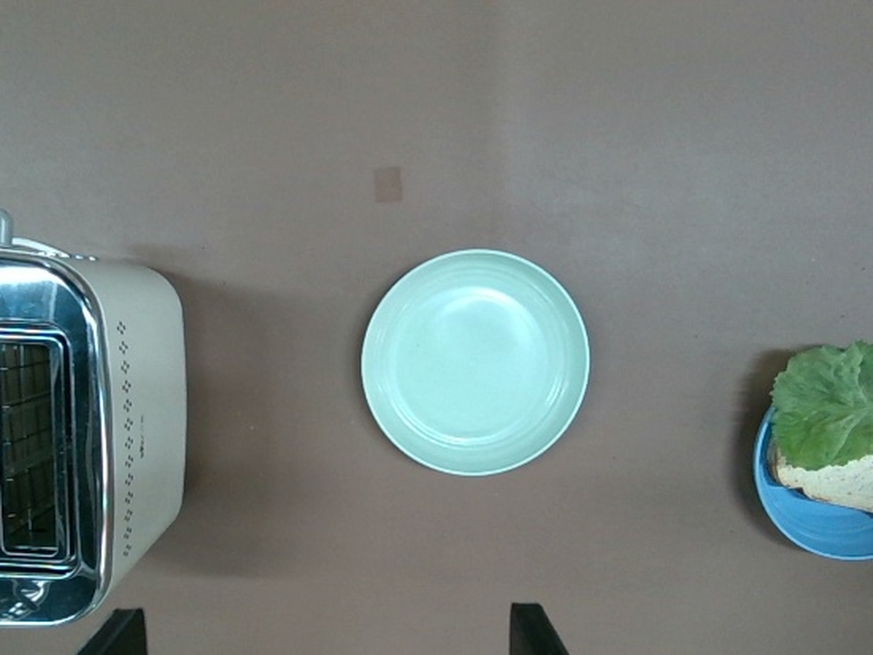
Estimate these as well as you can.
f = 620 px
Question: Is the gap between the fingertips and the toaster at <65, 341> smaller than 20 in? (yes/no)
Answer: Yes.

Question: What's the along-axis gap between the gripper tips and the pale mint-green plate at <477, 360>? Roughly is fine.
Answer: 39 cm.

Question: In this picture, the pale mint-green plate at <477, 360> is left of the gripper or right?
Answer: Right.

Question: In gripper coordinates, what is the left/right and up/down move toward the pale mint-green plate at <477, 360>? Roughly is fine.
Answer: 11 cm to the right, 5 cm up.

